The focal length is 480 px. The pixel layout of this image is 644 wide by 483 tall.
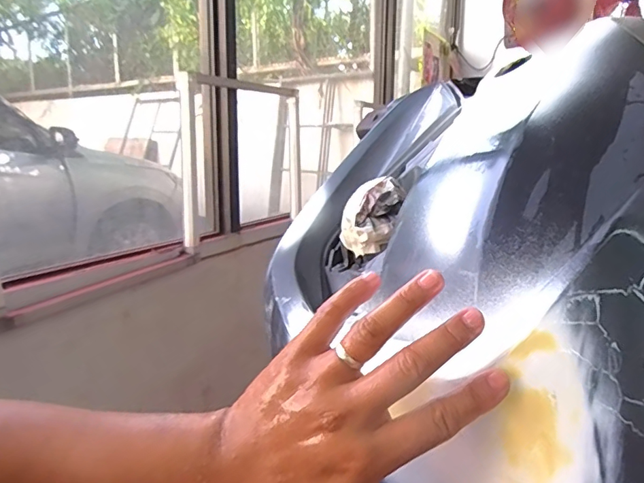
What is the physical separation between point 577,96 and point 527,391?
252 mm

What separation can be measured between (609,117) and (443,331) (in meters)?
0.233

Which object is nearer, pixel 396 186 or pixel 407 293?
pixel 407 293

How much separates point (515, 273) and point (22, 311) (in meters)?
0.978

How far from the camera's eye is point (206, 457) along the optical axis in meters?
0.288

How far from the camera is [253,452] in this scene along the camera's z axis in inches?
10.98

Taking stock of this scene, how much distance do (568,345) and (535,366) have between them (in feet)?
0.079

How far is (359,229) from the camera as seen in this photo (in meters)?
0.492

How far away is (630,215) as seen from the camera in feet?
0.977

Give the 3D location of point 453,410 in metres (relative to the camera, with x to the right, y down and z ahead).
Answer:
(0.072, 0.092, 0.258)

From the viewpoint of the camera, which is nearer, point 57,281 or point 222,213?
point 57,281

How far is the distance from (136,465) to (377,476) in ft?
0.455

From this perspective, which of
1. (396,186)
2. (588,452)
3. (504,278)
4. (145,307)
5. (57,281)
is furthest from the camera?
(145,307)

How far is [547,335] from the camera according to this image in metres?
0.275

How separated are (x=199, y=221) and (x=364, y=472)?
1.277m

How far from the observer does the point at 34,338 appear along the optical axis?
105.6 cm

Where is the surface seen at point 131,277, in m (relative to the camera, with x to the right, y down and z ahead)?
(-0.439, 0.082, 1.175)

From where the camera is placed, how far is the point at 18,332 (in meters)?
1.007

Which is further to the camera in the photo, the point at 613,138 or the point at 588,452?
the point at 613,138

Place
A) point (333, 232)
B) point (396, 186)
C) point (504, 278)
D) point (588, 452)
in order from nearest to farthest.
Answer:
point (588, 452)
point (504, 278)
point (396, 186)
point (333, 232)

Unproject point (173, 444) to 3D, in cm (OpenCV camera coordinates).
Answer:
(-8.5, 11.8, 29.6)

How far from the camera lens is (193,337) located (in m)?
1.561

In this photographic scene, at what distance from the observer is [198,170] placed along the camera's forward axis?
140.5 centimetres
